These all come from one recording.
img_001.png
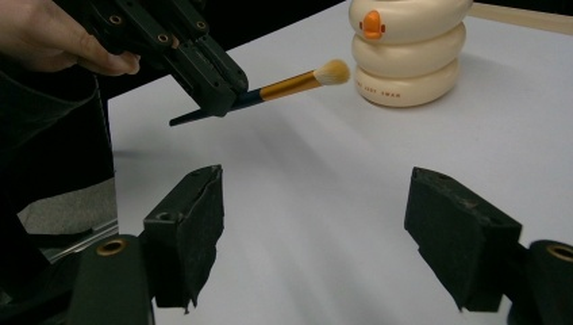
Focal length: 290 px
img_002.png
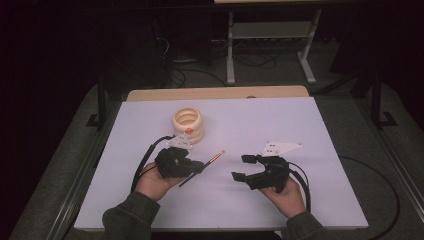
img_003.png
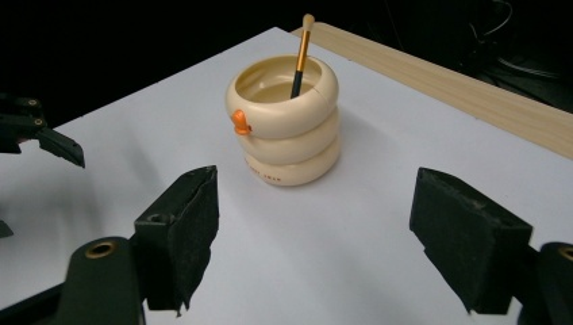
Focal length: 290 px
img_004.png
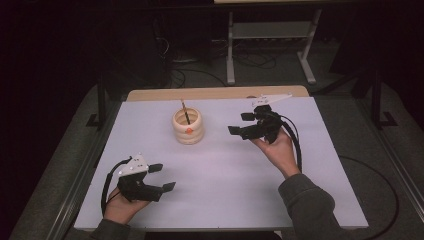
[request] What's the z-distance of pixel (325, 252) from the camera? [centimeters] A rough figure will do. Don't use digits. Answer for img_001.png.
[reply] Twenty centimetres
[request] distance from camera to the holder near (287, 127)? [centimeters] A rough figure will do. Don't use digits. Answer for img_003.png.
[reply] Twenty-four centimetres
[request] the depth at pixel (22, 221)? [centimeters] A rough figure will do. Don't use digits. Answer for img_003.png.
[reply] Thirty-three centimetres
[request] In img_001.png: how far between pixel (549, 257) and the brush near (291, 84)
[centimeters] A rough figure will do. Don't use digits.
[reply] Eleven centimetres
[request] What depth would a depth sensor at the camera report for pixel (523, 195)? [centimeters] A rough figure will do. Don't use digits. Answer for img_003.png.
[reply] Twenty-five centimetres
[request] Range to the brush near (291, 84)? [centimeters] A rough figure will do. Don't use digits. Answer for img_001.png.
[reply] Fourteen centimetres
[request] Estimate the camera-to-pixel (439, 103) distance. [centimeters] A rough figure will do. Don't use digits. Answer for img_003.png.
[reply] Thirty-five centimetres
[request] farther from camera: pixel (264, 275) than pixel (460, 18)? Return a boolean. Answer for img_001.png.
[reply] False
